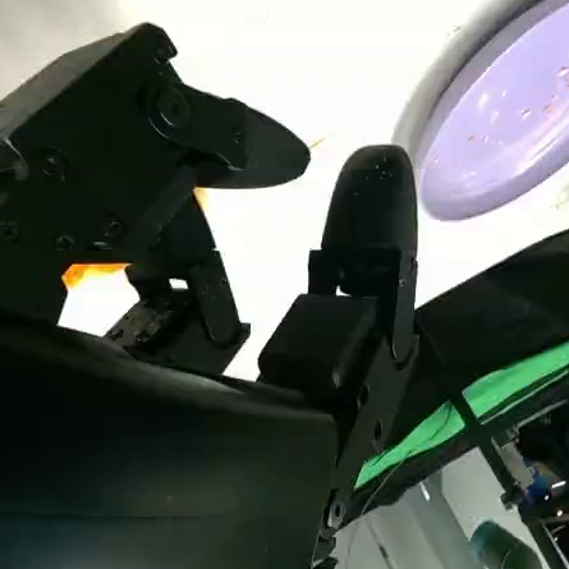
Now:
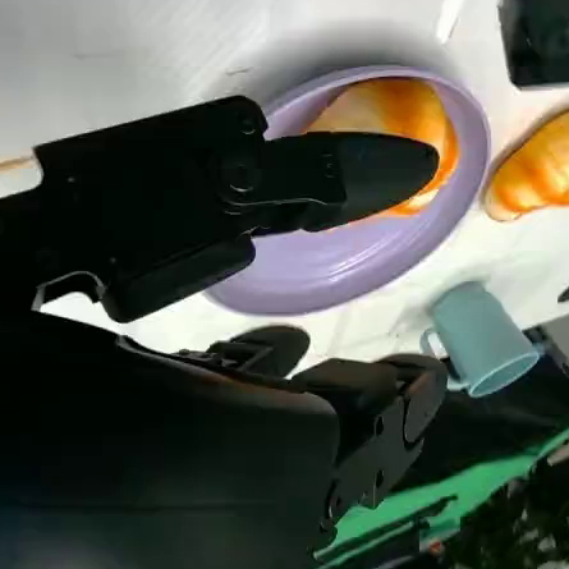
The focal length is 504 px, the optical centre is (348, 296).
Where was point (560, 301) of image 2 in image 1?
out of view
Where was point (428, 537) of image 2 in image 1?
out of view
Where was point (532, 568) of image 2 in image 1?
out of view
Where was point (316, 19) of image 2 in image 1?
out of view
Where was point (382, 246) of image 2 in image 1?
[556, 134]
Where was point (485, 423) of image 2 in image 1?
out of view
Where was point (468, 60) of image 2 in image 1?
out of view
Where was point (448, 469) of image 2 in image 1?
out of view
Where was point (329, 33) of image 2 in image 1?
out of view
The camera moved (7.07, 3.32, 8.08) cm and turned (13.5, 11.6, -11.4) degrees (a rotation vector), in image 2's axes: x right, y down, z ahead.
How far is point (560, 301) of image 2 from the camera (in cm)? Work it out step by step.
In image 1: out of view, so can't triangulate
Depth ~ 65.6 cm
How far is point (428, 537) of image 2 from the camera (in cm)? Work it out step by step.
In image 1: out of view, so can't triangulate
Depth ~ 132.0 cm
